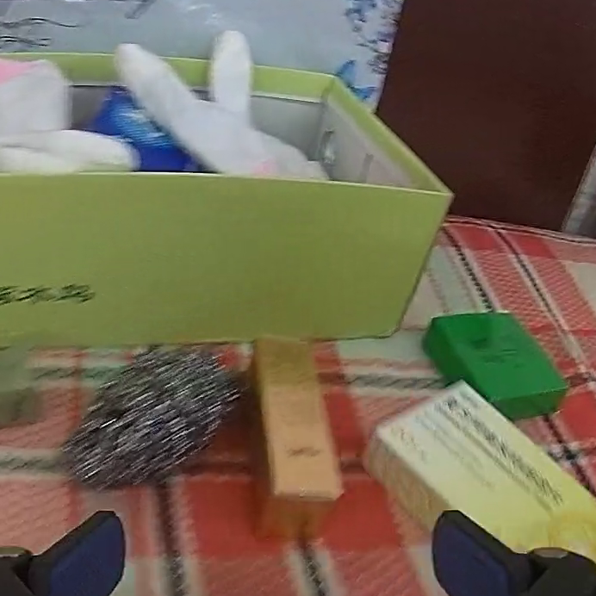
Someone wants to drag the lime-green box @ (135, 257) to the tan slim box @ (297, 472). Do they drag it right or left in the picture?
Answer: Right.
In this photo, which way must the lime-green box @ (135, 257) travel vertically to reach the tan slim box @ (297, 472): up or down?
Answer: Down.
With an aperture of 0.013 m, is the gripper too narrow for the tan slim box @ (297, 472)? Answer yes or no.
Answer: Yes.
